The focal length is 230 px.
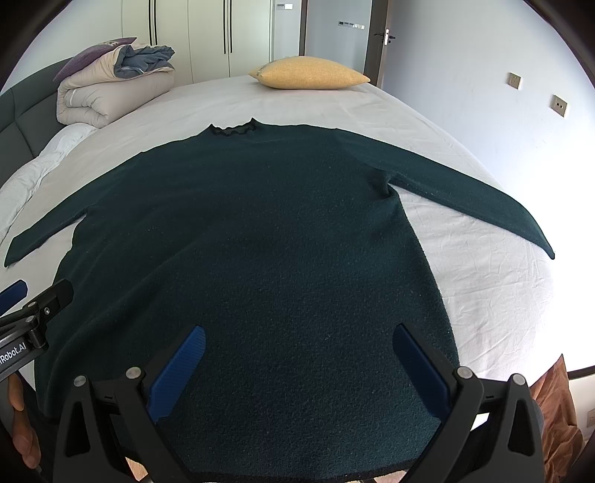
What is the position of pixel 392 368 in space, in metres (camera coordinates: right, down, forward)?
(0.068, 0.083, 0.141)

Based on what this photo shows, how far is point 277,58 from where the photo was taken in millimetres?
1924

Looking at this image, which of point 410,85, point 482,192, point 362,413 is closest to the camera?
point 362,413

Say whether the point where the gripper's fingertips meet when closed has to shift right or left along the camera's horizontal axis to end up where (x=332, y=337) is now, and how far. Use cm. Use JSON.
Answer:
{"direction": "right", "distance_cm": 2.4}

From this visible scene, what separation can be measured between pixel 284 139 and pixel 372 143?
0.15 metres

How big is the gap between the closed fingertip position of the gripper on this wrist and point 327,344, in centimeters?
4.3

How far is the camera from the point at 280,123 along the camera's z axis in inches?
17.31

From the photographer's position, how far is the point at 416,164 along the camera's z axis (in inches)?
12.90

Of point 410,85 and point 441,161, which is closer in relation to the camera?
point 441,161

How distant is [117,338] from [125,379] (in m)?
0.13

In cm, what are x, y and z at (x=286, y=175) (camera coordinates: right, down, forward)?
(-1.4, -9.8, 27.6)

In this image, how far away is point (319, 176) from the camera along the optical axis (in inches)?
10.78

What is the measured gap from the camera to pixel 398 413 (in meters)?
0.12

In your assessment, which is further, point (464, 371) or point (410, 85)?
point (410, 85)

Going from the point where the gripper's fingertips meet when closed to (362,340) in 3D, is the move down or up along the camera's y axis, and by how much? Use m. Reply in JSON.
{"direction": "down", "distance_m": 0.028}

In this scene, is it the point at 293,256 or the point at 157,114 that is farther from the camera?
the point at 157,114

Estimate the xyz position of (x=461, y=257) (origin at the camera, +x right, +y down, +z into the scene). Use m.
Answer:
(0.178, 0.004, 0.205)

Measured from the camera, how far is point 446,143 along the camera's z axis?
43.1 centimetres

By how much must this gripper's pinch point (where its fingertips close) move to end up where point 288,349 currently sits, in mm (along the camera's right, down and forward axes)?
(-8, 31, 23)

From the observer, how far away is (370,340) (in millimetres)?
155

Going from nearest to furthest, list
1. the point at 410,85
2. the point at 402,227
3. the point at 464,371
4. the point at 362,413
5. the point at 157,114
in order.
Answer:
the point at 464,371 → the point at 362,413 → the point at 402,227 → the point at 157,114 → the point at 410,85

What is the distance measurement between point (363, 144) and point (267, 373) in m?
0.36

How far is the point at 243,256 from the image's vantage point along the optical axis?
199mm

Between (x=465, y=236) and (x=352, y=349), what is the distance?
204mm

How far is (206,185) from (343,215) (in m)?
0.17

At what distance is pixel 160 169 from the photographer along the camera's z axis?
0.986 ft

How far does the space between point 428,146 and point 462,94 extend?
1.59 m
